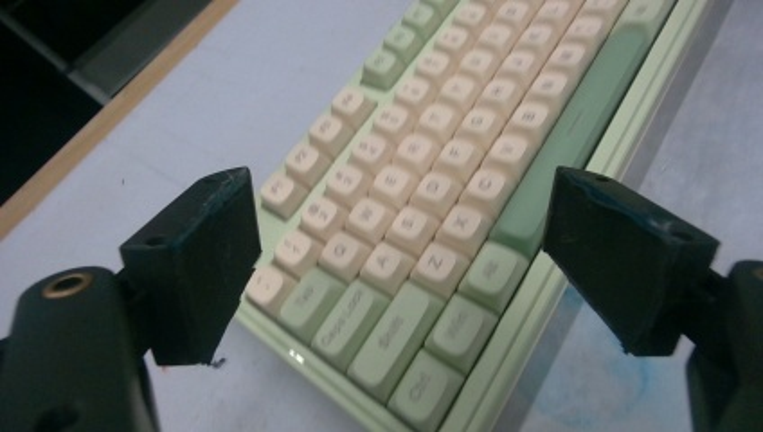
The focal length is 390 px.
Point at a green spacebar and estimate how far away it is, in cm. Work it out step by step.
Location: (576, 134)
Edge pixels: (554, 126), (593, 148)
Apparent size = sqrt((593 - 554)^2 + (148 - 126)^2) = 45 px
Physical size ≈ 1.8 cm
Depth = focal length * physical size / apparent size = 390 * 1.8 / 45 = 15.6 cm
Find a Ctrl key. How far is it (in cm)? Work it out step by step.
Location: (425, 393)
Edge pixels: (402, 378), (447, 407)
Apparent size = sqrt((447 - 402)^2 + (407 - 378)^2) = 54 px
Physical size ≈ 1.7 cm
Depth = focal length * physical size / apparent size = 390 * 1.7 / 54 = 12.3 cm
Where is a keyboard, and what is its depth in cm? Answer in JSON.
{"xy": [403, 292], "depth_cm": 14.4}
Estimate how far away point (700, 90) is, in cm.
17.6
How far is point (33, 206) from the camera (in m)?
0.33
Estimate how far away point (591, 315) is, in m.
0.15
